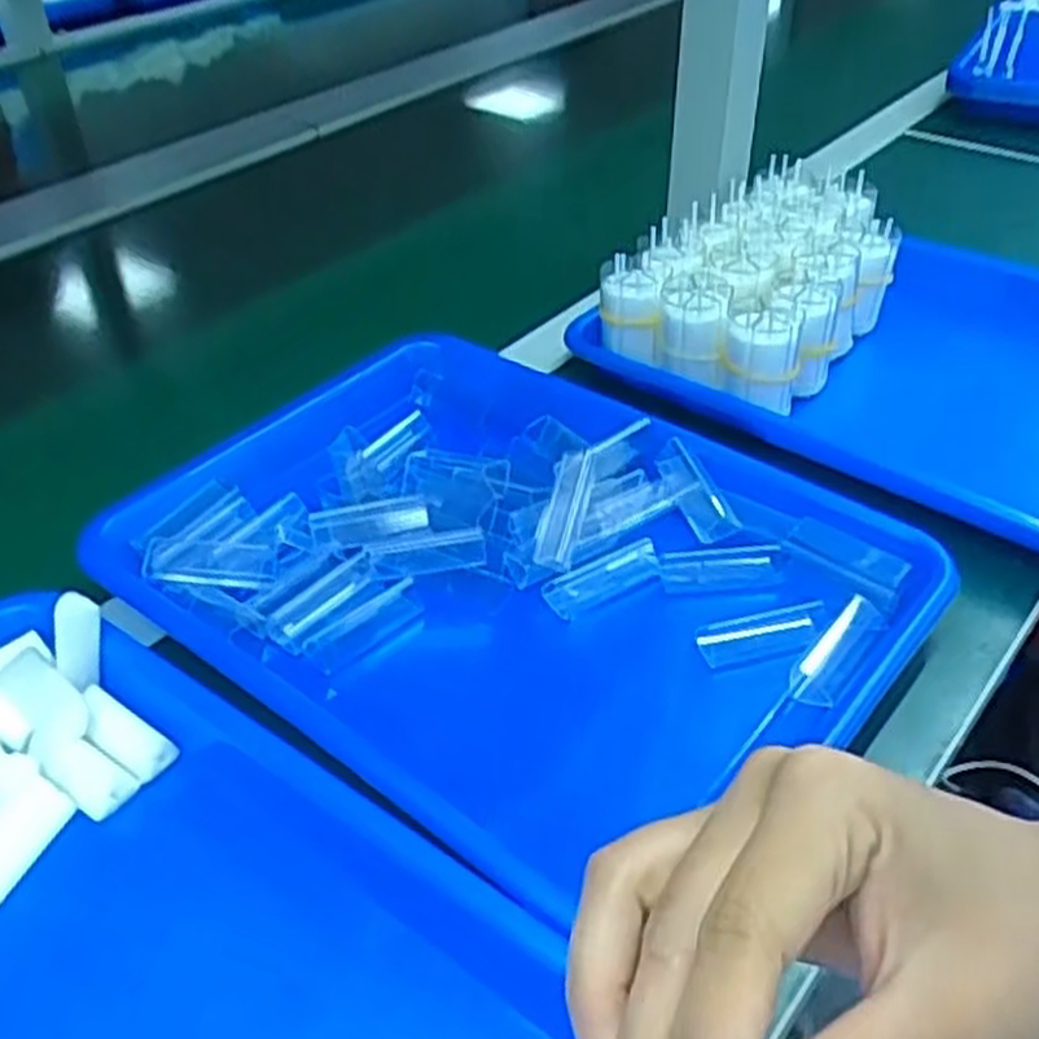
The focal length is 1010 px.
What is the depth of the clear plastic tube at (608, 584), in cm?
47.0
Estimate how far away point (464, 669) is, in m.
0.449
